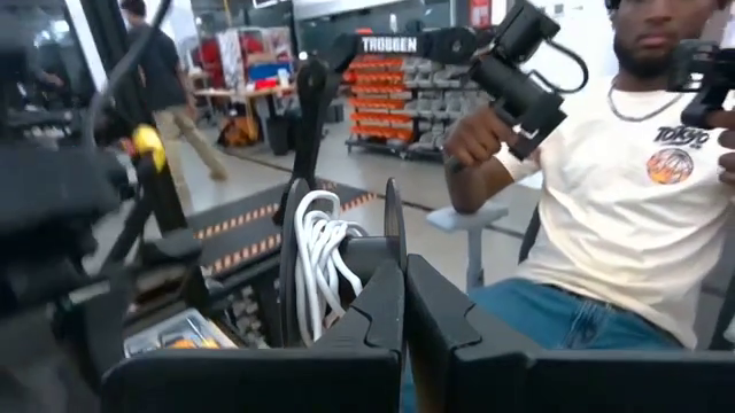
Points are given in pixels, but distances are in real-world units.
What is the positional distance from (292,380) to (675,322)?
88.6 centimetres

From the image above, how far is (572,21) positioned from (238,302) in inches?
100.98

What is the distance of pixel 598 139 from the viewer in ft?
2.375

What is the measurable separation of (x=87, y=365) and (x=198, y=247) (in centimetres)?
9.1

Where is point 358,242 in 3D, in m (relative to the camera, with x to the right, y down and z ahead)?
(-0.004, 0.011, 0.128)

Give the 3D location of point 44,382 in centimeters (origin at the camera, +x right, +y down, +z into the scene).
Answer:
(-14.2, 7.5, 16.0)

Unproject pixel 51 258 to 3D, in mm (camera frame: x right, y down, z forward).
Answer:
(-153, 23, 176)

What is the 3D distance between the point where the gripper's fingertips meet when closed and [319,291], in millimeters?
30

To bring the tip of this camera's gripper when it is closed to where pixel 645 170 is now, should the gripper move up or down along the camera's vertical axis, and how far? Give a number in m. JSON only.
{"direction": "up", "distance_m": 0.092}

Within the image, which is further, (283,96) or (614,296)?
(283,96)

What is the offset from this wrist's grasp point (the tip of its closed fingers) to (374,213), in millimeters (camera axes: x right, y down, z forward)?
(23, 9, 2683)

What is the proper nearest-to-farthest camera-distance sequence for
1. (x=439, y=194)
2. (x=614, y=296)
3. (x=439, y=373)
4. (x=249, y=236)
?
(x=439, y=373)
(x=614, y=296)
(x=249, y=236)
(x=439, y=194)

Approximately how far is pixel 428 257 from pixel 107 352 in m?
2.049

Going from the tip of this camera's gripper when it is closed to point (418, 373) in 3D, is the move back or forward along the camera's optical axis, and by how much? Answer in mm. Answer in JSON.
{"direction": "back", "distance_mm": 27}

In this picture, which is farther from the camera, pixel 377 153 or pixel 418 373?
pixel 377 153

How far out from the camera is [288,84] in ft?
15.498

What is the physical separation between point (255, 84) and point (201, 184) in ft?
5.274

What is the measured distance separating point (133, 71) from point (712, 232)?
988 mm

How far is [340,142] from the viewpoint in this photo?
16.041 ft

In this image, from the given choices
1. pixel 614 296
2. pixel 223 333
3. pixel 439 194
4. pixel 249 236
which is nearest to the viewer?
pixel 223 333

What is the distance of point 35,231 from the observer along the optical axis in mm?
164

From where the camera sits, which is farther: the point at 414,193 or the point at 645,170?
the point at 414,193

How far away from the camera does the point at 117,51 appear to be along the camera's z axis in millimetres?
511

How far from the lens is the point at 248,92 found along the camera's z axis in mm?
4552

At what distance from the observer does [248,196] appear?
10.900ft

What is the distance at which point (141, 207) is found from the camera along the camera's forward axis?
0.585 metres

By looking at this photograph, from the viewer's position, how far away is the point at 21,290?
6.45 inches
